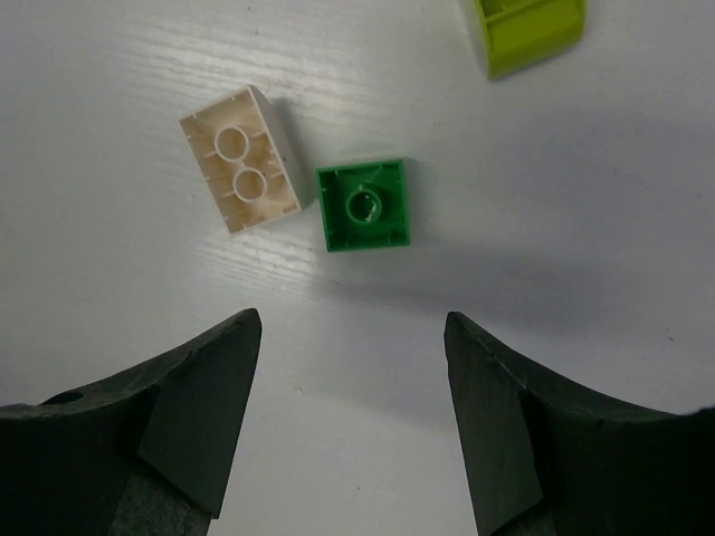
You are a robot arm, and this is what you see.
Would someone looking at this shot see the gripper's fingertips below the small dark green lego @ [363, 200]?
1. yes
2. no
1. yes
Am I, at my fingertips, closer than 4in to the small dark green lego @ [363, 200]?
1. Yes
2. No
1. Yes
